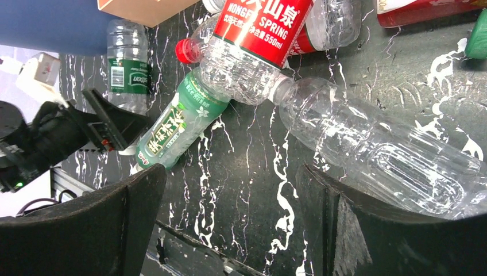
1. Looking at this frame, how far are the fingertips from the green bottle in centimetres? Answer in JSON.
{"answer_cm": 17}
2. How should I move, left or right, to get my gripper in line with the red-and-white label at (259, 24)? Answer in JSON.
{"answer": "right"}
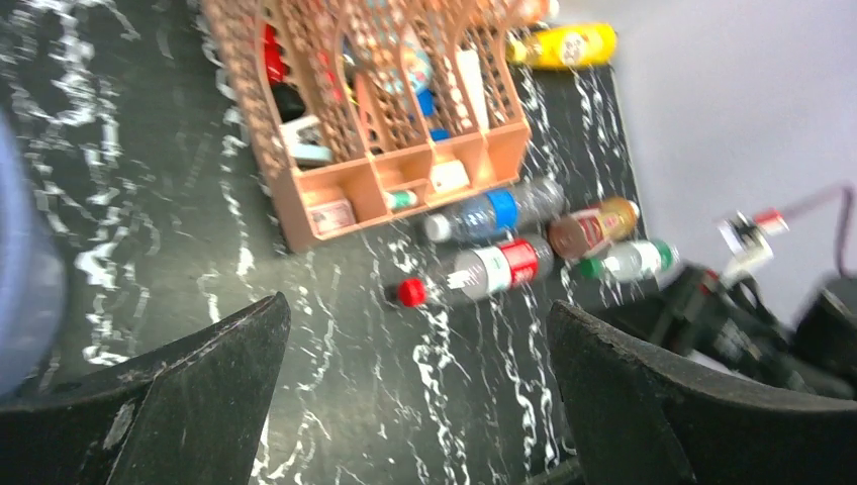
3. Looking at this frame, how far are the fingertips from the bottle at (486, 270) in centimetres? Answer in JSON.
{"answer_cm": 39}
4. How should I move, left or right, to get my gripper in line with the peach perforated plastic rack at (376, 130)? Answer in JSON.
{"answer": "left"}
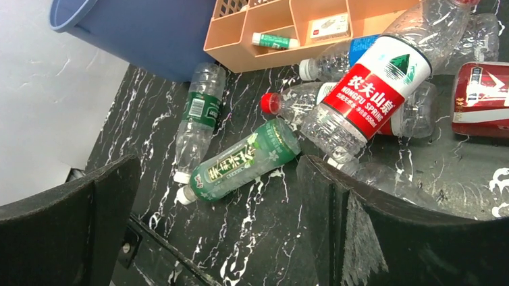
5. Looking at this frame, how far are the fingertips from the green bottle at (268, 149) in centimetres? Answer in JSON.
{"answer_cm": 26}
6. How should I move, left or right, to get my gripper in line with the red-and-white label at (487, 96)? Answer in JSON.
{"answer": "right"}
